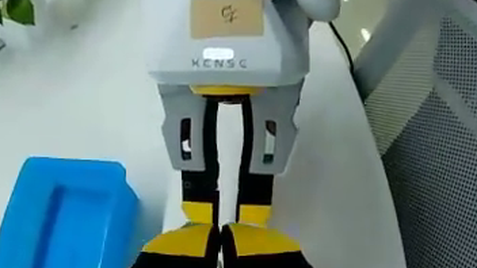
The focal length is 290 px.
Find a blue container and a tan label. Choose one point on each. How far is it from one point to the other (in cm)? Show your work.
Blue container: at (69, 218), depth ≈ 24.3 cm
Tan label: at (235, 15), depth ≈ 11.7 cm
Offset across the image ≈ 22.6 cm
Depth offset = 24.3 - 11.7 = 12.6 cm
Straight-line distance = √(offset across the image² + depth offset²) = √(22.6² + 12.6²) = 25.9 cm
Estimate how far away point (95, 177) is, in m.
0.237
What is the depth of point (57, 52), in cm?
47.7
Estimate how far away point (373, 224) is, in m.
0.207
